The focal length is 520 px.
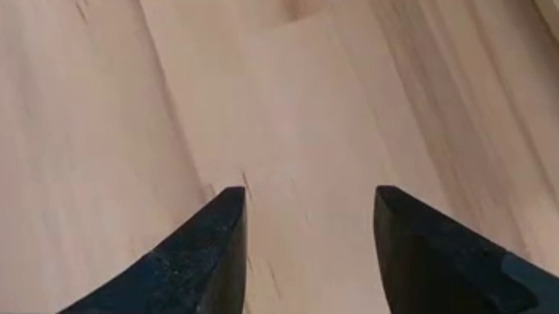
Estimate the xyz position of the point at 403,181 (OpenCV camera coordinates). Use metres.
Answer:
(0.063, 0.012, 0.267)

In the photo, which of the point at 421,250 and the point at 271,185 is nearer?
the point at 421,250

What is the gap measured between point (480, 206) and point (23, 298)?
23.1 cm

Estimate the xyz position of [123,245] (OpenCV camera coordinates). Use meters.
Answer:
(-0.077, 0.044, 0.261)

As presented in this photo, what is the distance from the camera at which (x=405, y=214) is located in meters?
0.091

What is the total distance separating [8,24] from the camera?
0.271 m

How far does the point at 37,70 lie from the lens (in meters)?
0.269

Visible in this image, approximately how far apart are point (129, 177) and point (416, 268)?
204 mm

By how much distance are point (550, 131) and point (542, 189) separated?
30 millimetres

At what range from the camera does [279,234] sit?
0.864 ft

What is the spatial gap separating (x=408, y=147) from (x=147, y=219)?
13.7 centimetres

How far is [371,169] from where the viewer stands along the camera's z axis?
0.267 metres

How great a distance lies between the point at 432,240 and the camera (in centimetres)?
8.0

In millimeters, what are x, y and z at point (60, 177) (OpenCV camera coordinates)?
(-111, 10, 264)

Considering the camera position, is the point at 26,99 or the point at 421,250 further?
the point at 26,99

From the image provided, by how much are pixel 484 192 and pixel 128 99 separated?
188 mm

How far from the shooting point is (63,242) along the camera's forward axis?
26.1cm

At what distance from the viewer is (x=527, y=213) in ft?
0.875

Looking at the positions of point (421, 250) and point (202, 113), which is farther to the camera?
point (202, 113)

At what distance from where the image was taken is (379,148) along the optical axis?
26.8cm
